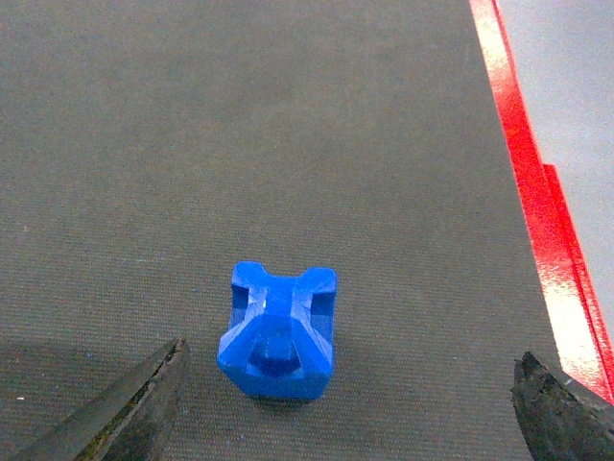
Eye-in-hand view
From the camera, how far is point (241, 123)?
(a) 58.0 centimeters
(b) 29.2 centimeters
(b) 29.2 centimeters
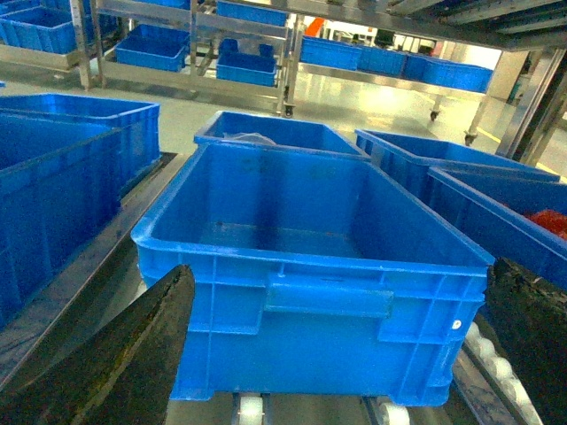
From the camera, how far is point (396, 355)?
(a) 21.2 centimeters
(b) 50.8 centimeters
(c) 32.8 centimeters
(c) 32.8 centimeters
